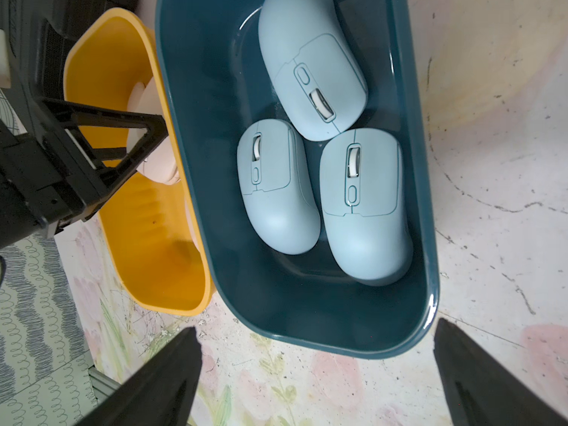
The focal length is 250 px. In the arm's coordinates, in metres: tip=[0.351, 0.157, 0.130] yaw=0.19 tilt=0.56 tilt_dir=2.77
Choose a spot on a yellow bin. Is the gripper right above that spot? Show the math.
Yellow bin: pixel (162, 268)
Spot straight below the gripper: (375, 258)
Error right in the picture ≈ -0.260 m
Error up in the picture ≈ -0.070 m
Picture right, in the arm's axes = (cos(yaw), sin(yaw)) = (cos(0.19), sin(0.19)) = (0.982, 0.189)
Picture up, in the arm's axes = (-sin(yaw), cos(yaw)) = (-0.189, 0.982)
Move = error right * picture right + error up * picture up = -0.260 * (0.982, 0.189) + (-0.070) * (-0.189, 0.982) = (-0.242, -0.118) m
New position = tip + move = (0.351, 0.157) + (-0.242, -0.118) = (0.109, 0.039) m
Distance to move = sqrt((-0.242)^2 + (-0.118)^2) = 0.269 m
Lined up (within 0.02 m)? 0.269 >= 0.02, so no
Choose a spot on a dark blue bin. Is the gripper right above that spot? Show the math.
Dark blue bin: pixel (295, 299)
Spot straight below the gripper: (375, 258)
Error right in the picture ≈ -0.066 m
Error up in the picture ≈ -0.050 m
Picture right, in the arm's axes = (cos(yaw), sin(yaw)) = (cos(0.19), sin(0.19)) = (0.982, 0.189)
Picture up, in the arm's axes = (-sin(yaw), cos(yaw)) = (-0.189, 0.982)
Move = error right * picture right + error up * picture up = -0.066 * (0.982, 0.189) + (-0.050) * (-0.189, 0.982) = (-0.055, -0.062) m
New position = tip + move = (0.351, 0.157) + (-0.055, -0.062) = (0.296, 0.095) m
Distance to move = sqrt((-0.055)^2 + (-0.062)^2) = 0.083 m
Lined up (within 0.02 m)? 0.083 >= 0.02, so no
